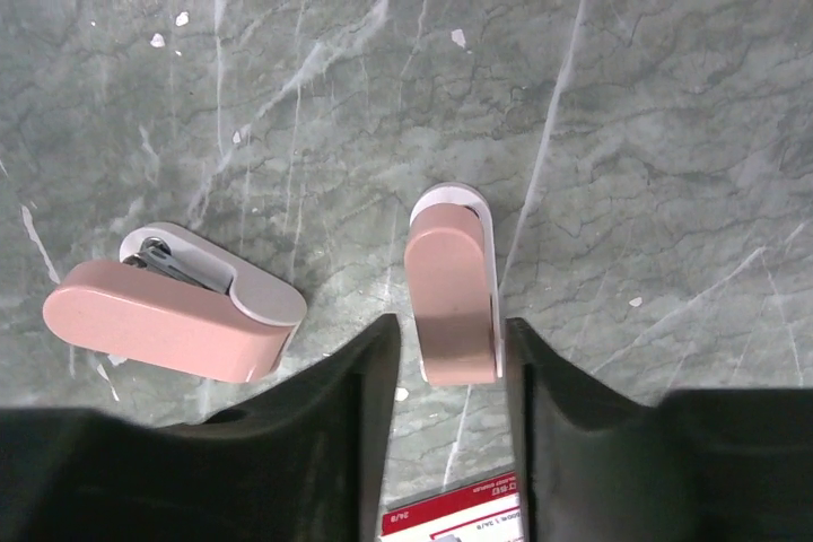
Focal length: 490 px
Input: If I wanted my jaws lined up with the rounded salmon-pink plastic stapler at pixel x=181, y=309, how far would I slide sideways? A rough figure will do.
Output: 0.08 m left
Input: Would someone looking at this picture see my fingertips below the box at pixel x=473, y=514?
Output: no
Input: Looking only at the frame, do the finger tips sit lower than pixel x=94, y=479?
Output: no
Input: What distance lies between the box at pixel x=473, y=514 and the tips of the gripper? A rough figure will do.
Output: about 0.10 m
